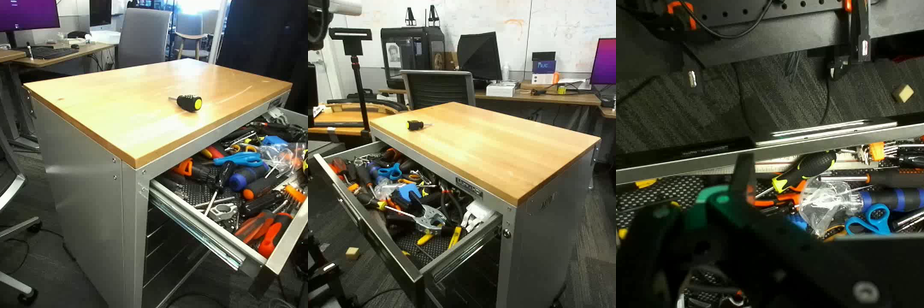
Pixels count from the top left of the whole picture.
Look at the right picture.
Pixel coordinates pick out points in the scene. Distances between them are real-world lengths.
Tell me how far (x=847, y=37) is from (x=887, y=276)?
1.433ft

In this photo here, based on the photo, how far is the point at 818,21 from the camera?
441 millimetres

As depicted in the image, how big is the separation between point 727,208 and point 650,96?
117.1 cm

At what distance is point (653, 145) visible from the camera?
1234 mm

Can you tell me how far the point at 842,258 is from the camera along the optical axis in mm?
74

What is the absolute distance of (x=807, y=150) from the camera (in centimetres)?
42.5

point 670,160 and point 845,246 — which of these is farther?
point 670,160

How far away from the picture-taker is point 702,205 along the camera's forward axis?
120mm

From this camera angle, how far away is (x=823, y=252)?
0.250ft

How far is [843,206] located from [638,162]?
30.7 centimetres

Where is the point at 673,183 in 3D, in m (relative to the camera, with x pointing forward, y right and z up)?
(0.446, -0.132, -0.041)

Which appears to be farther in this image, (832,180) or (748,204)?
(832,180)

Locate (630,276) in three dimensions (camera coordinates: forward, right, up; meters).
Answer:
(0.082, -0.035, -0.031)

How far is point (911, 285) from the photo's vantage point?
7.4 cm

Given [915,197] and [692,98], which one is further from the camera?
[692,98]

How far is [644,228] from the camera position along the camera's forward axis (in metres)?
0.101

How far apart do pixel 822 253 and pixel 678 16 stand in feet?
1.280
